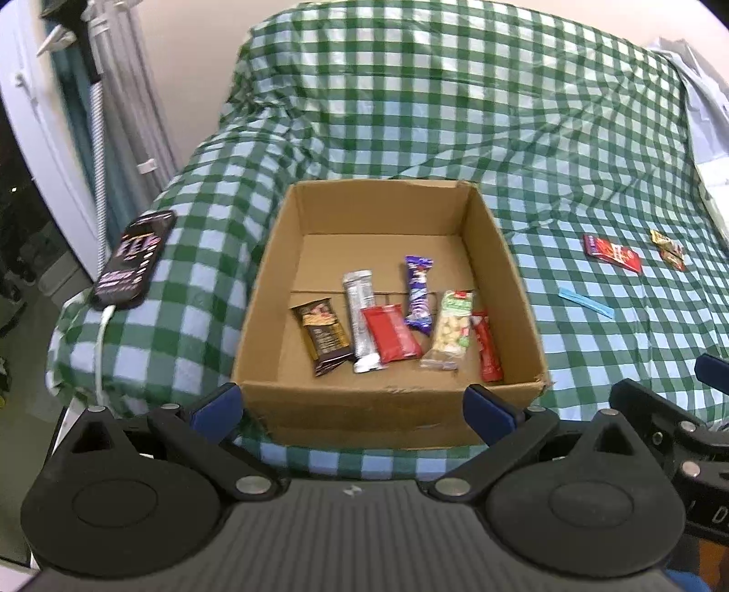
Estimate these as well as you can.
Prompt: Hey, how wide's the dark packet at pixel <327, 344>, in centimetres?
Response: In reality, the dark packet at pixel <327, 344> is 4.8 cm wide.

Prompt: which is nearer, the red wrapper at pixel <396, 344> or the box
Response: Weighing the red wrapper at pixel <396, 344> against the box for camera distance, the nearer is the red wrapper.

